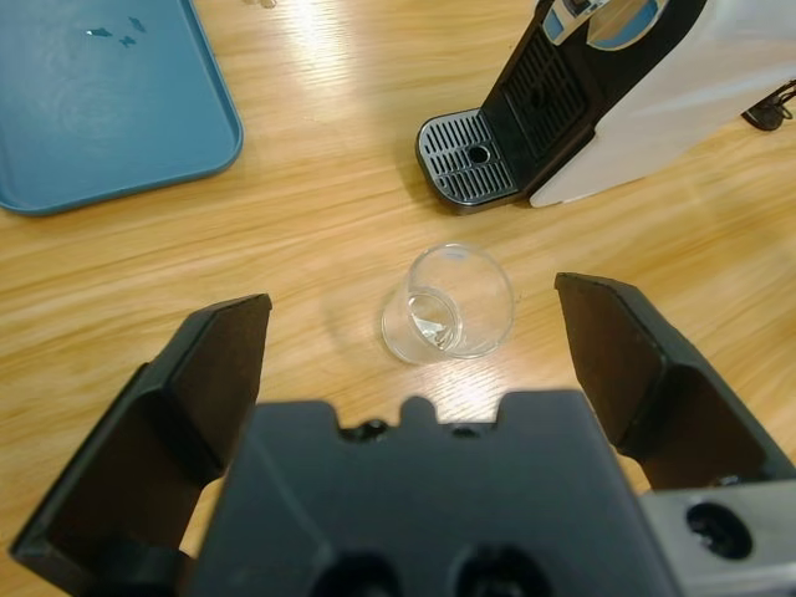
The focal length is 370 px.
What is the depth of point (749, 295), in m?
0.409
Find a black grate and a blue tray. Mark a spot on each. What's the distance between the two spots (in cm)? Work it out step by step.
Black grate: pixel (542, 92), depth ≈ 26.2 cm
Blue tray: pixel (117, 106), depth ≈ 26.5 cm
Difference across the image ≈ 30.9 cm
Depth difference = 26.5 - 26.2 = 0.3 cm
Distance = √(difference across the image² + depth difference²) = √(30.9² + 0.3²) = 30.9 cm
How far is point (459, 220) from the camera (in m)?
0.327
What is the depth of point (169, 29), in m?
0.288
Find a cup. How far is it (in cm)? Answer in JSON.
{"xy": [452, 307], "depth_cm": 30.4}
